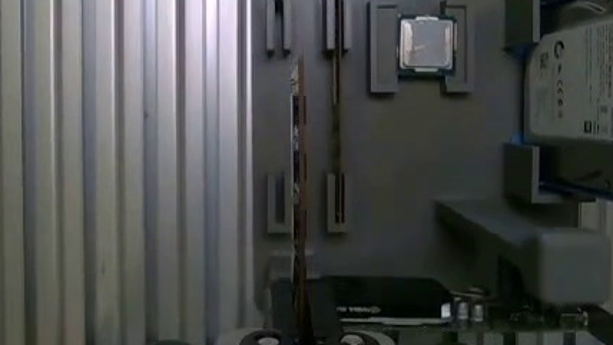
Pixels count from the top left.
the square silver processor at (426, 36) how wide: Around 0.033 m, I'd say.
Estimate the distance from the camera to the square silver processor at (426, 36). Maybe 0.345 m.
